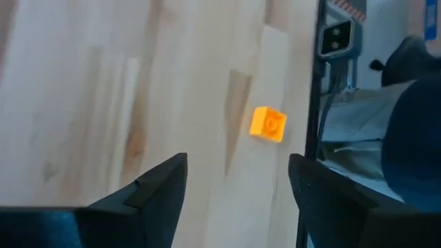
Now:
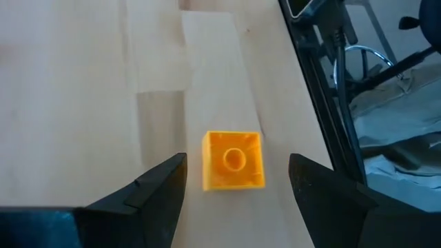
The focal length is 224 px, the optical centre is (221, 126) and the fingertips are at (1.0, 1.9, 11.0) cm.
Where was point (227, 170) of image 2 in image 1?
[267, 128]
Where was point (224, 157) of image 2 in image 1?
[268, 121]
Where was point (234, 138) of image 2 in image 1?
[275, 113]
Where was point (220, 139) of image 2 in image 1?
[269, 112]
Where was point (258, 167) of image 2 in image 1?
[280, 131]
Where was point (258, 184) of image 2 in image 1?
[278, 139]
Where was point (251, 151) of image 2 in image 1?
[279, 123]
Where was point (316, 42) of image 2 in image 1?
[324, 72]
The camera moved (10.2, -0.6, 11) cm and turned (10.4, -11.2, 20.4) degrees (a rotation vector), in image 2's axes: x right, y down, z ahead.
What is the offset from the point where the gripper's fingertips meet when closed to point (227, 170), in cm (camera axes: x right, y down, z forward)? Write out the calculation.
Same point in image 1: (267, 128)
Lens distortion: small
Corrected for the turn = (267, 128) rotated by (-10.4, 11.2, -20.4) degrees = (320, 144)
Shift in x = 320 - 227 = 93 px
Pixels from centre = 320 - 221 = 99 px
Depth = (focal length × move right - pixels from centre × move ahead) / shift = (224 × 10.2 - 99 × 11) / 93 = (2284.8 - 1089) / 93 = 1195.8 / 93 = 12.9 cm
Right of the camera = (x - centre x) × depth / focal length = (227 - 221) × 12.9 / 224 = 0.3 cm
Down from the camera = (y - centre y) × depth / focal length = (170 - 126) × 12.9 / 224 = 2.5 cm
Offset = (right, down, depth) - fingertips = (0.3, 2.5, 12.9) - (1.0, 1.9, 11.0) = (-0.7, 0.6, 1.9) cm
Between the fingers? no
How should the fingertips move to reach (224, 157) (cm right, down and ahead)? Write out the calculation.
Same point in image 1: (268, 121)
Lens distortion: small
Corrected for the turn = (268, 121) rotated by (-10.4, 11.2, -20.4) degrees = (318, 137)
Shift in x = 318 - 224 = 94 px
Pixels from centre = 318 - 221 = 97 px
Depth = (focal length × move right - pixels from centre × move ahead) / shift = (224 × 10.2 - 97 × 11) / 94 = (2284.8 - 1067) / 94 = 1217.8 / 94 = 13.0 cm
Right of the camera = (x - centre x) × depth / focal length = (224 - 221) × 13.0 / 224 = 0.2 cm
Down from the camera = (y - centre y) × depth / focal length = (157 - 126) × 13.0 / 224 = 1.8 cm
Offset = (right, down, depth) - fingertips = (0.2, 1.8, 13.0) - (1.0, 1.9, 11.0) = (-0.8, -0.1, 2.0) cm
Between the fingers? no
